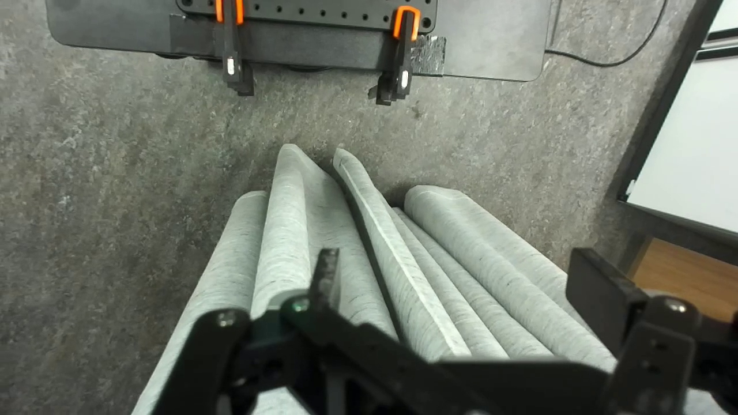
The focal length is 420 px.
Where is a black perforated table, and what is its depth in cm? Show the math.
Pixel: (317, 42)
Edge pixels: (138, 52), (545, 52)
Span in the image = 545 − 138 = 407 px
Real span ≈ 50.2 cm
Depth = focal length × real span ÷ span in the image = 420 × 50.2 ÷ 407 = 51.8 cm
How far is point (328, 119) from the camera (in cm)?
132.5
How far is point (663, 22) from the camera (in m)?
1.378
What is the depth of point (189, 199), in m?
1.321
